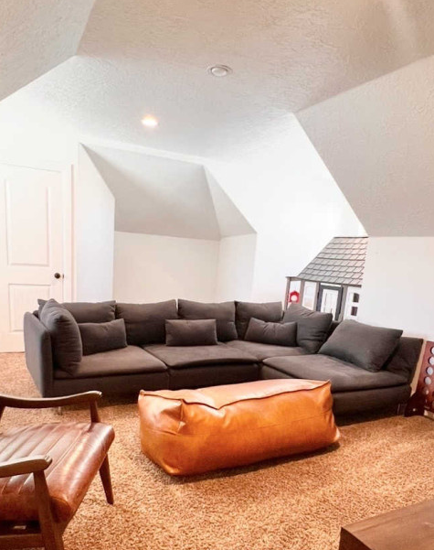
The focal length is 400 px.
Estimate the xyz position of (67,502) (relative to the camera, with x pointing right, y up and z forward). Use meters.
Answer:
(-0.50, -0.76, 1.20)

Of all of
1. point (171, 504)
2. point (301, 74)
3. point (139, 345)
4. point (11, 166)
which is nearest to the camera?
point (171, 504)

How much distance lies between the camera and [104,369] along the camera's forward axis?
9.85ft

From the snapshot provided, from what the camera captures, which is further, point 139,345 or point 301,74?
point 139,345

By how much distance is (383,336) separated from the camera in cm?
339

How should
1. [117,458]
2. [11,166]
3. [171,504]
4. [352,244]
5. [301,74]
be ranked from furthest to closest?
[352,244]
[11,166]
[301,74]
[117,458]
[171,504]

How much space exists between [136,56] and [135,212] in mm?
2924

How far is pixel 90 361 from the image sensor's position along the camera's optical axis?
3082 millimetres

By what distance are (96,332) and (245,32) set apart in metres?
2.35

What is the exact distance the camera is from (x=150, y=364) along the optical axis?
3.19m

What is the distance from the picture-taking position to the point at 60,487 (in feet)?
4.09

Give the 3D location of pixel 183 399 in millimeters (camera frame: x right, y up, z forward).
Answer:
(-194, -713, 2152)

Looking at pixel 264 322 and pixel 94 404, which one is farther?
pixel 264 322

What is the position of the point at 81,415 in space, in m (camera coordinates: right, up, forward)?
(-1.06, -1.10, 2.92)

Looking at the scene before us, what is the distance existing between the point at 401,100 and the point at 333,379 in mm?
1924

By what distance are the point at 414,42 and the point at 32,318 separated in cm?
319

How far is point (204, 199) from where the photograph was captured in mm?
5729

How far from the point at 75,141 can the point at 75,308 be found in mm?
2217

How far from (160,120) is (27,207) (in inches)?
71.7

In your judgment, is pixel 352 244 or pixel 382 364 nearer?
pixel 382 364

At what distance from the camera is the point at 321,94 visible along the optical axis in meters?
3.21

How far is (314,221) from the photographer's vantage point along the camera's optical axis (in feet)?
19.9

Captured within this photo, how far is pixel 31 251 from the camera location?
4.65m
